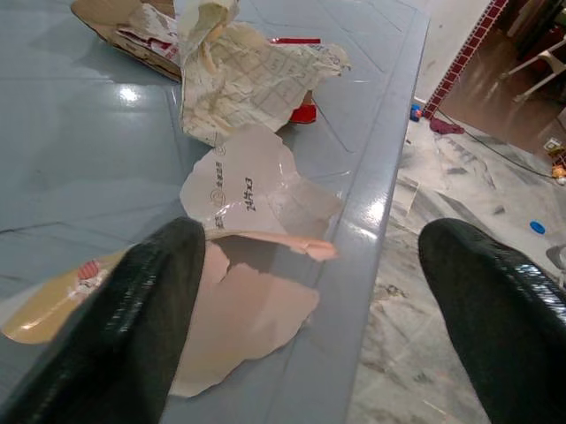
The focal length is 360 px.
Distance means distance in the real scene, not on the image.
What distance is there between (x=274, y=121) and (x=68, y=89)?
0.123 meters

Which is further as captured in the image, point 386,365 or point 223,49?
point 386,365

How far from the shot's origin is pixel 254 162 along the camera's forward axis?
0.180 meters

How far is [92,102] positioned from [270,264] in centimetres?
14.4

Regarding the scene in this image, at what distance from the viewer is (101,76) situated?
0.230 m

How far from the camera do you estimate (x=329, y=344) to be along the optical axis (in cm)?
14.4

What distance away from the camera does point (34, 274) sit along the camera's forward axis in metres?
0.130

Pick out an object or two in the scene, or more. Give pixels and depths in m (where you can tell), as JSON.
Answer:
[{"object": "red scrap", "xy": [302, 113], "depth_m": 0.242}, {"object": "clear plastic wrapper", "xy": [243, 191]}]

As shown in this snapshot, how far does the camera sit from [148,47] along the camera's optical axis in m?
0.251

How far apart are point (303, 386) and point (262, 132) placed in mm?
124

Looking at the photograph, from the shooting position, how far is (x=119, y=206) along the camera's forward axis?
16.3cm

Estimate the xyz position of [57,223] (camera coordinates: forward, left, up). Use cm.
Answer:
(14.8, 9.2, -0.6)

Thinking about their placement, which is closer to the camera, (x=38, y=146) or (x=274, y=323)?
(x=274, y=323)

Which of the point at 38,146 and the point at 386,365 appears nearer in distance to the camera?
the point at 38,146

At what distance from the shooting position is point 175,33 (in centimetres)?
28.6

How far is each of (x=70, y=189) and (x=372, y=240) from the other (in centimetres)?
15.2

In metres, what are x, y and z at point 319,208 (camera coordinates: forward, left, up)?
(0.193, -0.021, 0.000)

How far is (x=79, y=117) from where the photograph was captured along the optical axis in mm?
198
